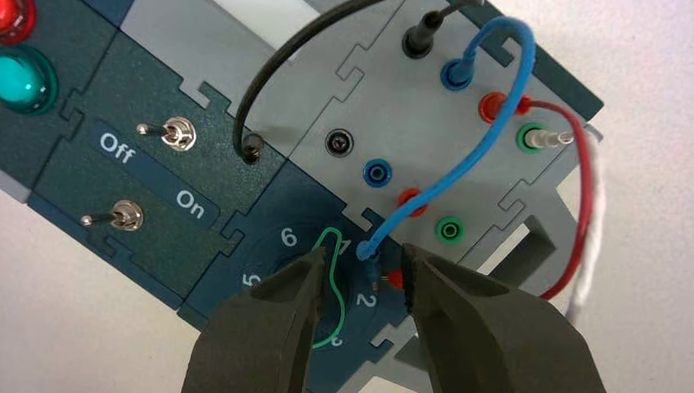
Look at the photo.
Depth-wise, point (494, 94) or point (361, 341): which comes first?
point (494, 94)

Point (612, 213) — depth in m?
0.250 metres

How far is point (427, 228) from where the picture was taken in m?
0.173 metres

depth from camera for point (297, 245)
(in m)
0.179 metres

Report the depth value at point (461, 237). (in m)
0.172 metres

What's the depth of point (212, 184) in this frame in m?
0.175 metres

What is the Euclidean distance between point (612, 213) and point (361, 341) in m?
0.206 metres

